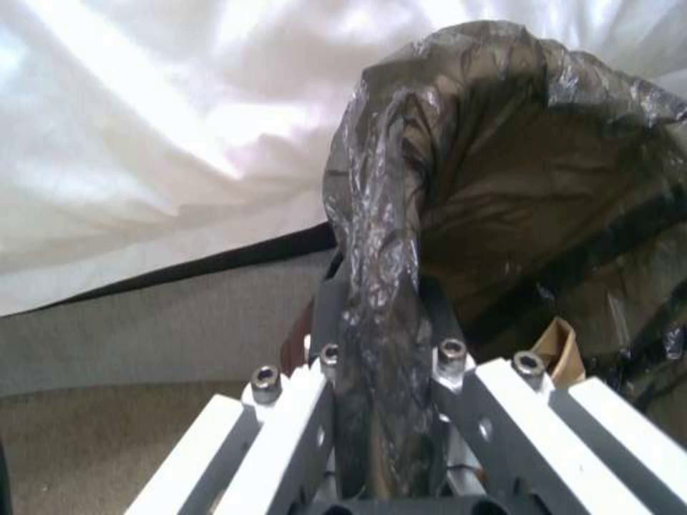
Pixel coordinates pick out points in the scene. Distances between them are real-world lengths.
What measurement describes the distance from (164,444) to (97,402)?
9.8 cm

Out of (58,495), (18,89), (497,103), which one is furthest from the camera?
(58,495)

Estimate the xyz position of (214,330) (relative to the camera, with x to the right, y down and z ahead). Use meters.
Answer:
(-0.145, 0.059, 0.392)

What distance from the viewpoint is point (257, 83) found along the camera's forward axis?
22.0 centimetres

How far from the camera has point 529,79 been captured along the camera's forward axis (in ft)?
0.439

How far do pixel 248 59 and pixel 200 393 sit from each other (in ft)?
1.117

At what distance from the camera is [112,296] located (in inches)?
13.49

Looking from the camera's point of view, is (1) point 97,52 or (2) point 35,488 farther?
(2) point 35,488

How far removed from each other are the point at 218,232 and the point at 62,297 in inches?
4.48

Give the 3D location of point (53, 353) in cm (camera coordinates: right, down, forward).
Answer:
(-31.9, 7.7, 38.0)

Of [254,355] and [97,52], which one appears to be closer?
[97,52]

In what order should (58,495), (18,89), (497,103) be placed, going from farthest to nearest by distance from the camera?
(58,495) → (18,89) → (497,103)

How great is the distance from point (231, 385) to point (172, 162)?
0.288m

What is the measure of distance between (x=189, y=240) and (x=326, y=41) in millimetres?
142

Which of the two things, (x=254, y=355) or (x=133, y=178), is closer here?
(x=133, y=178)

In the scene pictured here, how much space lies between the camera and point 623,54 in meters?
0.289

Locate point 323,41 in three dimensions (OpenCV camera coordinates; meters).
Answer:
(-0.013, -0.105, 0.221)

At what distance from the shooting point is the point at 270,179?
247 mm

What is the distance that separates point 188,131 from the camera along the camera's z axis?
217 millimetres

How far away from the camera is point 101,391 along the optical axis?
431mm

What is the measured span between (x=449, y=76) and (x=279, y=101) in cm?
13.4

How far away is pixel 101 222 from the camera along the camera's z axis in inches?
8.82

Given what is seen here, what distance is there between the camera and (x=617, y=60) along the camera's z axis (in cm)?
29.0
